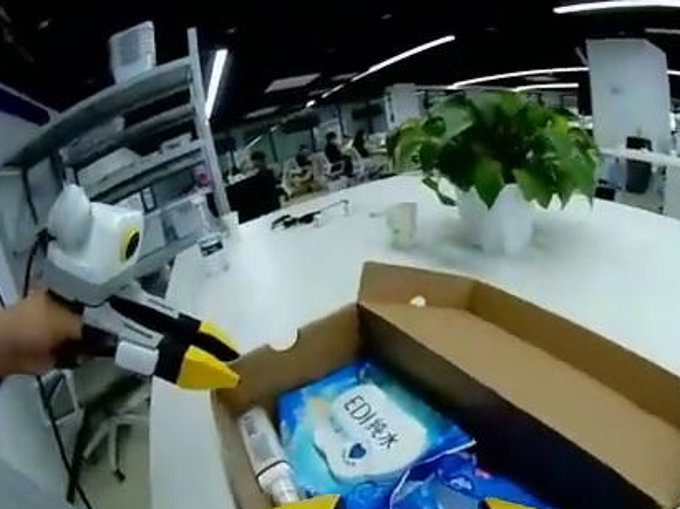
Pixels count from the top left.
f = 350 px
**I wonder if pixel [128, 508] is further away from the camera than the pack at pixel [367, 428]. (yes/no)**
Yes

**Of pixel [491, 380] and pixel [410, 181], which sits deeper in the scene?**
Pixel [410, 181]

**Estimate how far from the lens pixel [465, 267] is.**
555 millimetres

